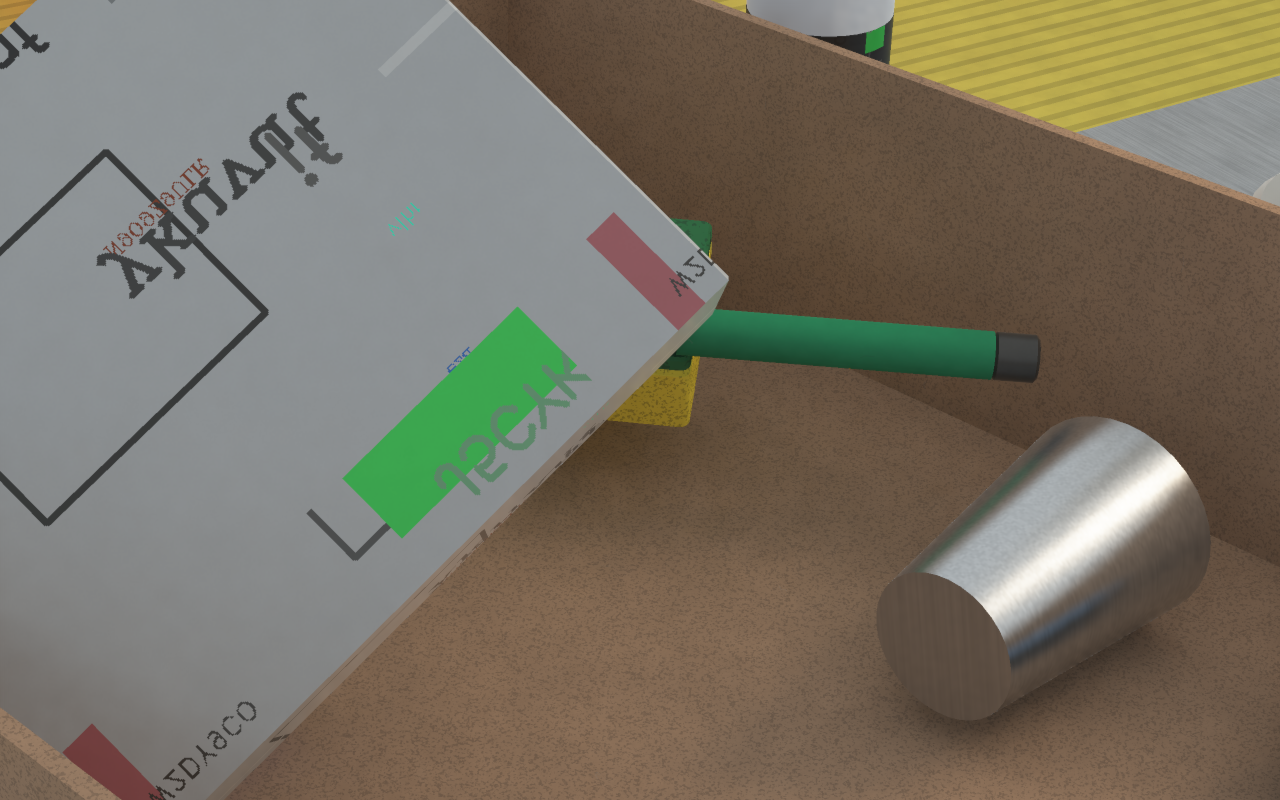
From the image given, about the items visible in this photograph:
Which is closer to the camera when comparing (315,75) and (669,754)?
(315,75)

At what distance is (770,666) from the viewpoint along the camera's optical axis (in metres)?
0.68

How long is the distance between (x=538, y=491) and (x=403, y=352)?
0.643 feet

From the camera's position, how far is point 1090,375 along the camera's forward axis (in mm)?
752

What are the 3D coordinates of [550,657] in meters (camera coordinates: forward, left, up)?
(0.681, 0.026, -0.076)

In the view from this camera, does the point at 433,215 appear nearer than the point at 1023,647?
Yes

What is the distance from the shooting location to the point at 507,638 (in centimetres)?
68.8

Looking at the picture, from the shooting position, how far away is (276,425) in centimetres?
56.1

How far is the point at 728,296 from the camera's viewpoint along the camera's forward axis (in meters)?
0.85

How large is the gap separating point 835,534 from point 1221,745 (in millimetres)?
143

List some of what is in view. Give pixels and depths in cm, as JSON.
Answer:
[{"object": "marker", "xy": [866, 346], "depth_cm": 70.7}]

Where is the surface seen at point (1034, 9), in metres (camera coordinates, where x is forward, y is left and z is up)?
(3.455, -0.592, 0.586)

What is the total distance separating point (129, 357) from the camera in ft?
1.84

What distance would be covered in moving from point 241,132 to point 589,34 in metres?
0.30

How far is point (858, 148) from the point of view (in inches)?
30.80

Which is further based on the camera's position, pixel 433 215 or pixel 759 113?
pixel 759 113

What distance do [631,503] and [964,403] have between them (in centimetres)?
12.7

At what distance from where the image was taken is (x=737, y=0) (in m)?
3.46
